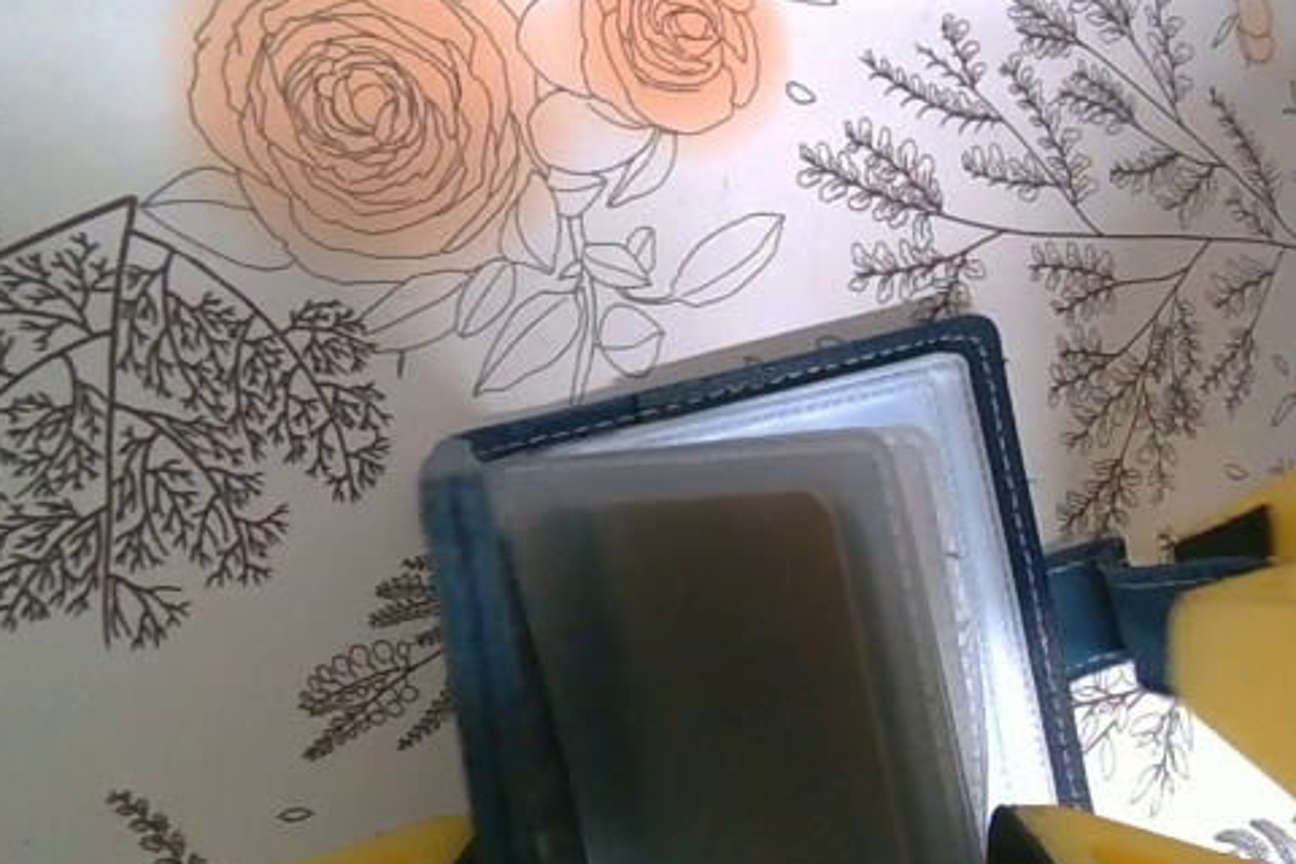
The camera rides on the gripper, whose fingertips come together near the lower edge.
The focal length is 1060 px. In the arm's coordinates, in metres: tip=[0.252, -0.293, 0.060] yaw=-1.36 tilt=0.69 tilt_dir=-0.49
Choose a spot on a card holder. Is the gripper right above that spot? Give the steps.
Card holder: pixel (746, 630)
Where the gripper would land: (750, 856)
Offset right in the image ≈ -0.004 m
Offset up in the image ≈ 0.021 m
Image right, in the arm's axes = (cos(yaw), sin(yaw)) = (cos(-1.36), sin(-1.36)) = (0.209, -0.978)
Image up, in the arm's axes = (-sin(yaw), cos(yaw)) = (0.978, 0.209)
Move = offset right × image right + offset up × image up = -0.004 × (0.209, -0.978) + 0.021 × (0.978, 0.209) = (0.020, 0.008) m
New position = tip + move = (0.252, -0.293) + (0.020, 0.008) = (0.272, -0.285) m
Length of the move = √(0.020² + 0.008²) = 0.022 m
Lined up (within 0.02 m)? 0.022 ≥ 0.02, so no
